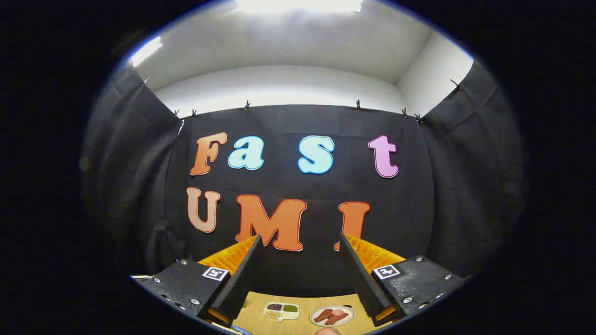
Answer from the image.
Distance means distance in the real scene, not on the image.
Length of the straight line joining pixel 328,108 and pixel 426,209? Reply in plain English. Roughly 35.5 in in a straight line.
Now determine: pixel 386,118 or pixel 426,209, which is farther from the camera? Reply in plain English. It's pixel 386,118.
For the log: distance between pixel 308,245 and pixel 386,118? Reply in plain English. That's roughly 37.7 in.
Range to pixel 371,98? Reply in plain English. Maybe 63.4 in.
Verify: pixel 233,68 has smaller depth from the camera than pixel 328,108. no
Depth comparison between pixel 308,245 and pixel 248,130: which is farther? Reply in plain English. Pixel 248,130 lies farther out.
Pixel 248,130 and pixel 233,68: distance? Reply in plain English. About 74.3 in apart.
